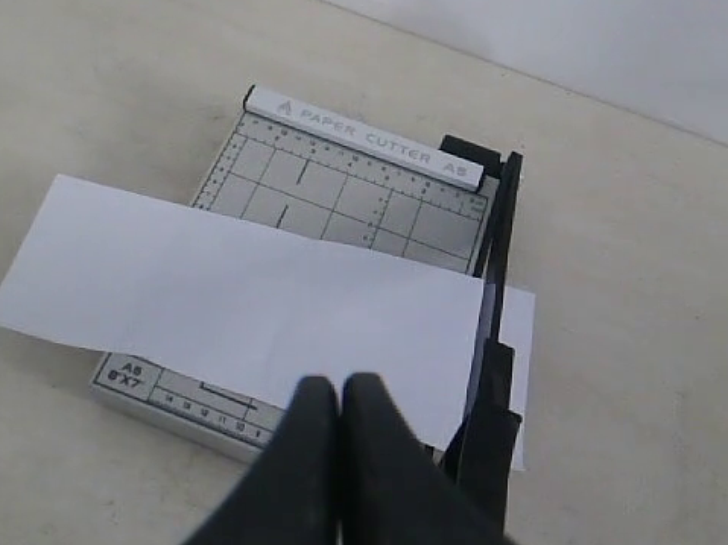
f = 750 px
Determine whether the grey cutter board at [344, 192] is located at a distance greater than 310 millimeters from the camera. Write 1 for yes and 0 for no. 1
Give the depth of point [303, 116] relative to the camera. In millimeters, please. 491 millimeters
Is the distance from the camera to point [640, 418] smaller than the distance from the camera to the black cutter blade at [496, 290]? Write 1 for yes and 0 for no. 0
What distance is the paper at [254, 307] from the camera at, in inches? 17.0 inches
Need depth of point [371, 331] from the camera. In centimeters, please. 43.7 centimeters
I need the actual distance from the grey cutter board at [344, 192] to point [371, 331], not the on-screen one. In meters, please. 0.096 meters
